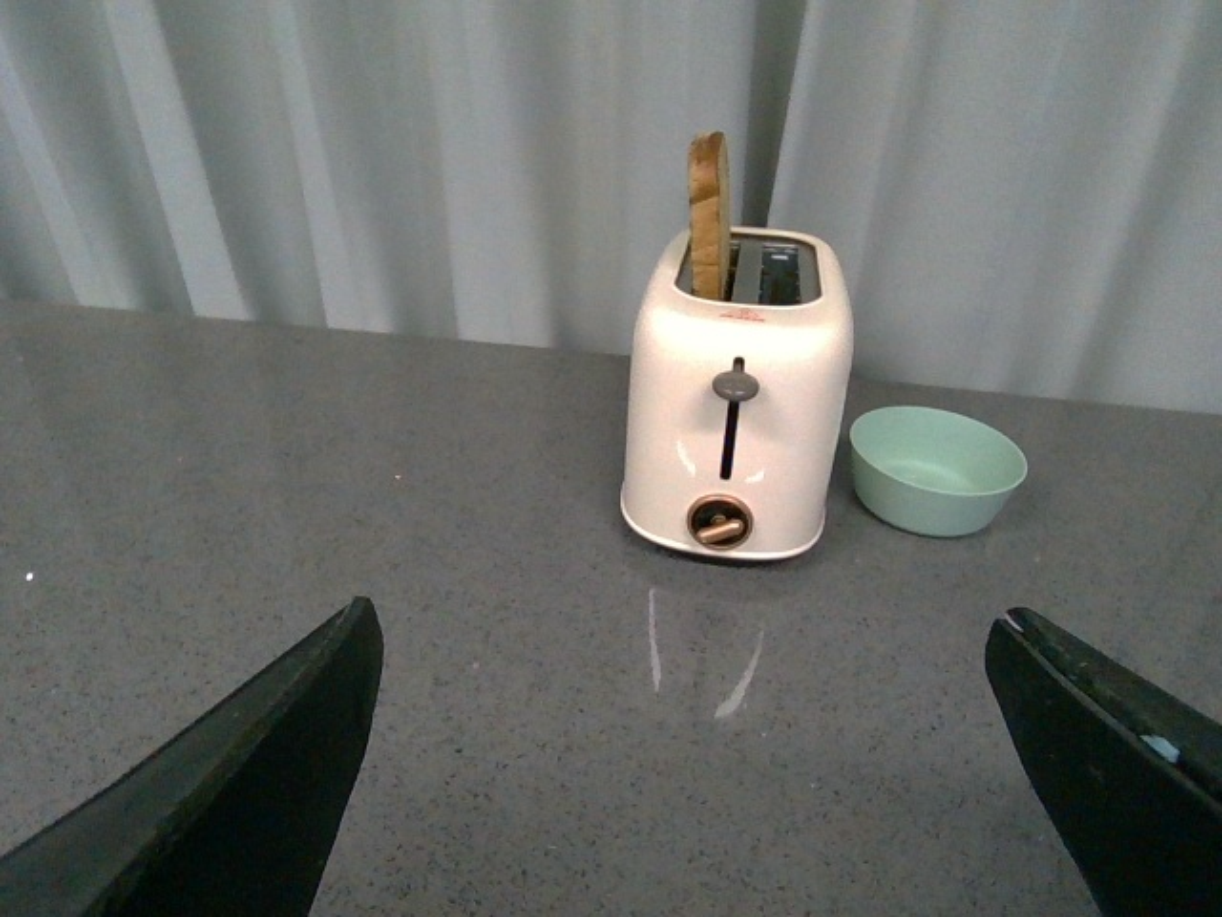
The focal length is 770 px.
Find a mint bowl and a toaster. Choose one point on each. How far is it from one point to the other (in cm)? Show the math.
Mint bowl: pixel (936, 472), depth ≈ 59.0 cm
Toaster: pixel (739, 377), depth ≈ 39.1 cm
Gap across the image ≈ 19.4 cm
Depth gap = 59.0 − 39.1 = 19.9 cm
Straight-line distance = √(gap across the image² + depth gap²) = √(19.4² + 19.9²) = 27.8 cm
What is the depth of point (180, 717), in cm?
37.9
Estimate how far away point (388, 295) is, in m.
0.787
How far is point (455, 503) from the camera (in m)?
0.545
